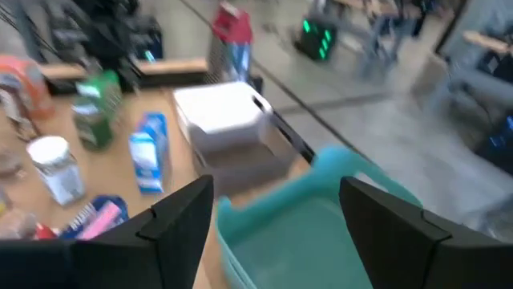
Relative to the jaws, the side-to-side position of the lid seen at [49, 148] is 30.2cm left.
Depth-wise, along the approach, the teal bin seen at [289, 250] lies in front of the fingers by 23.3cm.
The in-plane displacement between the gripper axis and the teal bin amounts to 4.3cm right and 24.8cm down.
